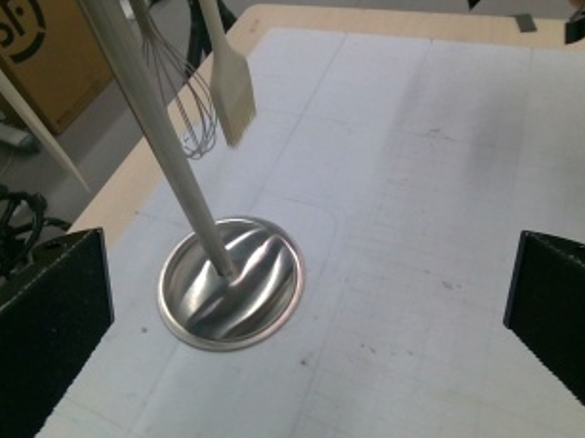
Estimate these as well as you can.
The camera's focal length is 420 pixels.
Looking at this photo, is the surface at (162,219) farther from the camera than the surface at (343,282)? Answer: yes
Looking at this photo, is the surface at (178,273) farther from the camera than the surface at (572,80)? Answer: no
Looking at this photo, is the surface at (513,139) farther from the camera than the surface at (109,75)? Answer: no
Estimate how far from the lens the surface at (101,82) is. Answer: 1.736 m
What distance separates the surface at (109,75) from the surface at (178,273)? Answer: 1.668 m
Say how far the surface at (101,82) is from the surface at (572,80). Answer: 1.735 m
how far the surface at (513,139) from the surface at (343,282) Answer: 0.257 m
